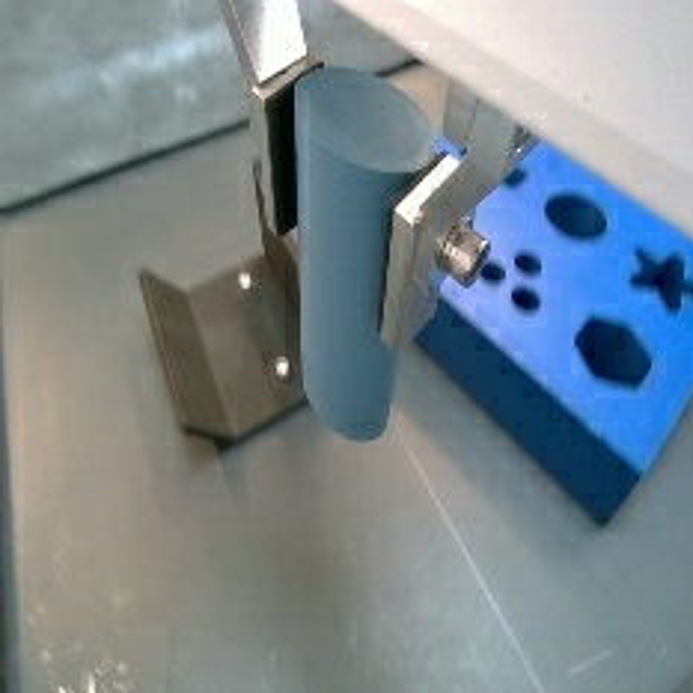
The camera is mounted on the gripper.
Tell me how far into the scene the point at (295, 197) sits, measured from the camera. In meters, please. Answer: 0.146 meters
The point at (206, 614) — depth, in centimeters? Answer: 25.5 centimeters
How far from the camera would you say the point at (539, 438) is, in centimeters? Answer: 29.1 centimeters
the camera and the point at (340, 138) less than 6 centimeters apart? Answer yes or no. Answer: no
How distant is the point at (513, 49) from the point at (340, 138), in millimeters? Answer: 56 millimeters
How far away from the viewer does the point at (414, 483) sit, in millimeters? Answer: 295 millimeters
